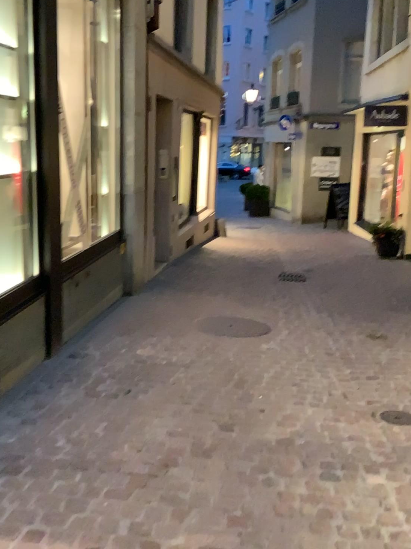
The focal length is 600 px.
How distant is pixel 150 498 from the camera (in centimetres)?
247

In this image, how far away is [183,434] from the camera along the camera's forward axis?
3.09 m

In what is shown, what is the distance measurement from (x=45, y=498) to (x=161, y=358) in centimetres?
190

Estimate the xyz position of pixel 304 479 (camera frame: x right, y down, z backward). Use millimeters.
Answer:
(438, 898, -2706)

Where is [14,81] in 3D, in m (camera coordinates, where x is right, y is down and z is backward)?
(-1.08, -1.09, -3.33)

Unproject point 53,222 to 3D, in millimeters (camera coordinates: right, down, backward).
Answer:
(-1024, -352, -4027)

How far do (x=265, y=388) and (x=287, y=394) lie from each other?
0.49 ft

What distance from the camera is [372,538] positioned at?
7.53 feet

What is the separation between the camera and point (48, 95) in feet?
12.7

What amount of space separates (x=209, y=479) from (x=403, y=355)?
2274 mm

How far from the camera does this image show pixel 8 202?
3276 millimetres

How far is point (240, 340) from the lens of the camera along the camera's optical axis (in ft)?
15.5

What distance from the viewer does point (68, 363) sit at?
160 inches

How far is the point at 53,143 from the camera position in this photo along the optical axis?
4034 mm

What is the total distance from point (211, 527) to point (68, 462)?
2.54 ft

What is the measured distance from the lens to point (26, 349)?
12.8 ft
